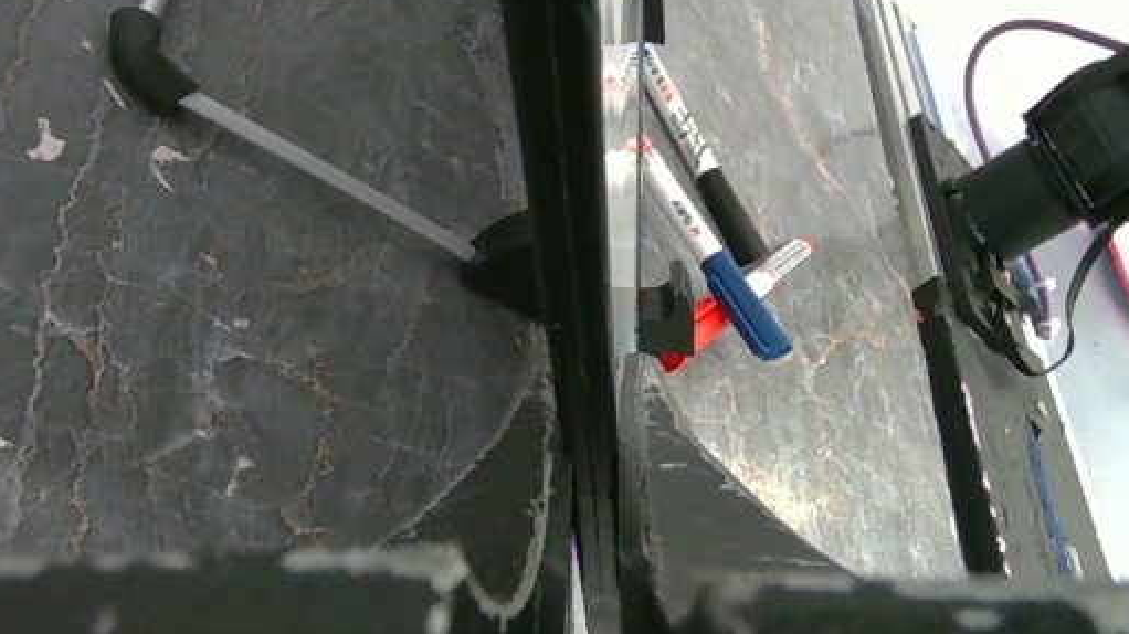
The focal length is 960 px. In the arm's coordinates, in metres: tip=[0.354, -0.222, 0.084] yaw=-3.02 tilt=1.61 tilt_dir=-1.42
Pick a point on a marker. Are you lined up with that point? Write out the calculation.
Marker: at (752, 319)
Going straight down, the gripper lands at: (349, 550)
Error right in the picture ~ 0.123 m
Error up in the picture ~ 0.116 m
Picture right, in the arm's axes = (cos(yaw), sin(yaw)) = (cos(-3.02), sin(-3.02)) = (-0.993, -0.121)
Picture up, in the arm's axes = (-sin(yaw), cos(yaw)) = (0.121, -0.993)
Move = error right * picture right + error up * picture up = 0.123 * (-0.993, -0.121) + 0.116 * (0.121, -0.993) = (-0.108, -0.130) m
Target = tip + move = (0.354, -0.222) + (-0.108, -0.130) = (0.246, -0.352) m
Length of the move = sqrt((-0.108)**2 + (-0.130)**2) = 0.169 m
Lined up (within 0.02 m)? 0.169 >= 0.02, so no
